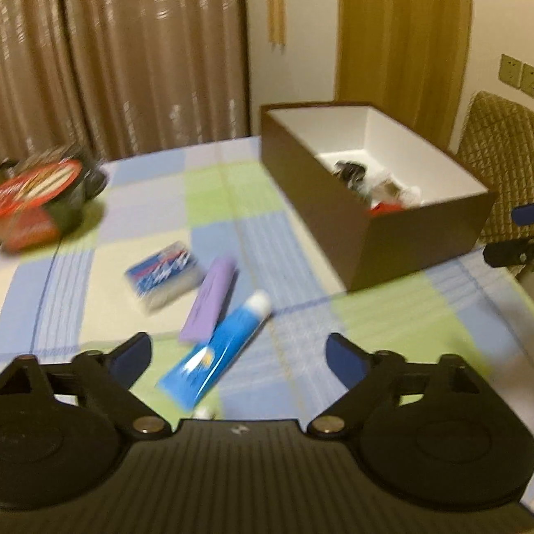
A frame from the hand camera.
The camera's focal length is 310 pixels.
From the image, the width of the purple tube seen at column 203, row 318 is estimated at 3.0 centimetres.
